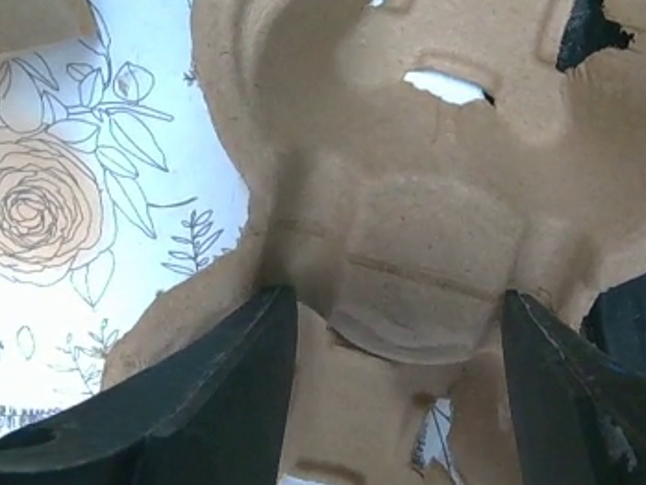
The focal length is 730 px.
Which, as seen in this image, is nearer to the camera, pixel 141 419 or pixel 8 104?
pixel 141 419

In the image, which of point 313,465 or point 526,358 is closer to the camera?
point 526,358

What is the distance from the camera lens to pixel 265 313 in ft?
0.421

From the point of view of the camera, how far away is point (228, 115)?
0.132 meters

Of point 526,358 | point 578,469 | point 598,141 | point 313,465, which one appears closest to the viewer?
point 578,469

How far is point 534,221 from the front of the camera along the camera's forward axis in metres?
0.135

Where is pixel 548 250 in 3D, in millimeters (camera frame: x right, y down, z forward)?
(43, 2, 135)

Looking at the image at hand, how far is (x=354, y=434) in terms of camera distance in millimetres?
162

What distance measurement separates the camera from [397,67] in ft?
0.514

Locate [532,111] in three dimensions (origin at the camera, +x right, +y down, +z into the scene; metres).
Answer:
(0.046, -0.029, 0.154)

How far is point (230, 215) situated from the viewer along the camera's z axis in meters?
0.181

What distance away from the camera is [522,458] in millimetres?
123

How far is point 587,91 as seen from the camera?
14.6 centimetres

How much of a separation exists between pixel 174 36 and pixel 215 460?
10.9 cm

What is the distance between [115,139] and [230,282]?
60 millimetres

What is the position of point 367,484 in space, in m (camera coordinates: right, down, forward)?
(0.010, 0.055, 0.165)

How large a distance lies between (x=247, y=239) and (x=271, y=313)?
1.7 centimetres

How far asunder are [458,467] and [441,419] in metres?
0.012

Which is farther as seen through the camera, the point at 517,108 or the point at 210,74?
the point at 517,108

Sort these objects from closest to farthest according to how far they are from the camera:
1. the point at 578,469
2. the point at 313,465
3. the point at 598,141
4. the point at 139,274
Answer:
the point at 578,469 → the point at 598,141 → the point at 313,465 → the point at 139,274

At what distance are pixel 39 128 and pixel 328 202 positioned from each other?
0.081 m

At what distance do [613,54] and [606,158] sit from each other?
0.021 meters

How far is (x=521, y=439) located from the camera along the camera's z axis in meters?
0.125
